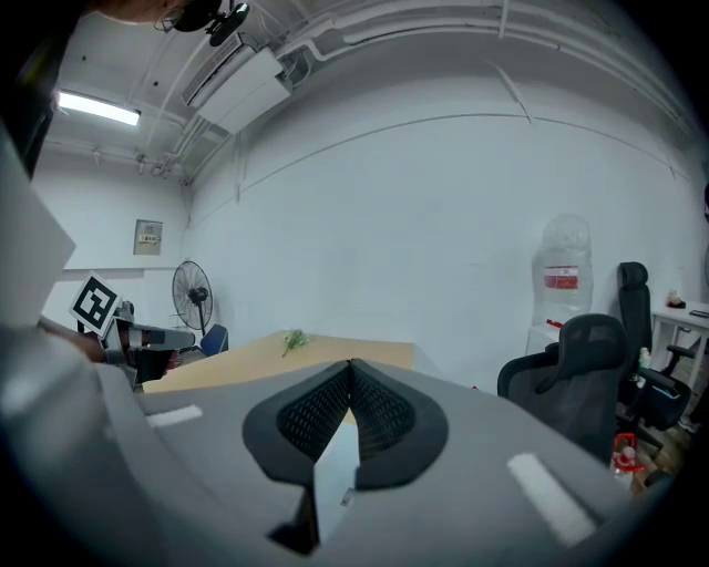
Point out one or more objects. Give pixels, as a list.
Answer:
- table (267, 358)

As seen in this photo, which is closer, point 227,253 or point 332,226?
point 332,226

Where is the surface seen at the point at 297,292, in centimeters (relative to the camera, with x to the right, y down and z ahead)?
(-33.9, 7.7, 99.1)

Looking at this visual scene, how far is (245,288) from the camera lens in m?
1.154

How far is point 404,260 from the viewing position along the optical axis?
2.526 ft

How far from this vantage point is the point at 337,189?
2.812 feet

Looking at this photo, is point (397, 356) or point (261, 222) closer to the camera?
point (397, 356)

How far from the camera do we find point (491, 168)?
538 millimetres

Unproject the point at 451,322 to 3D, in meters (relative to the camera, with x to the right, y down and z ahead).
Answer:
(0.462, 0.200, 0.712)

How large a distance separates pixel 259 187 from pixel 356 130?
784 millimetres

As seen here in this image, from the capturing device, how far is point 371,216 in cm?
80.5

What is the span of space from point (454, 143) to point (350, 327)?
42.28 inches

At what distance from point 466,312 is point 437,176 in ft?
2.109

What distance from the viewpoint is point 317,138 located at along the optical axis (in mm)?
874

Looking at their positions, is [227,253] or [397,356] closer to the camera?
[397,356]

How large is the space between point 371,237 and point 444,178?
446mm

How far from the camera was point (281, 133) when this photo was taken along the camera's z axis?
0.983 meters

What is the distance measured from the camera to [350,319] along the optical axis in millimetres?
895
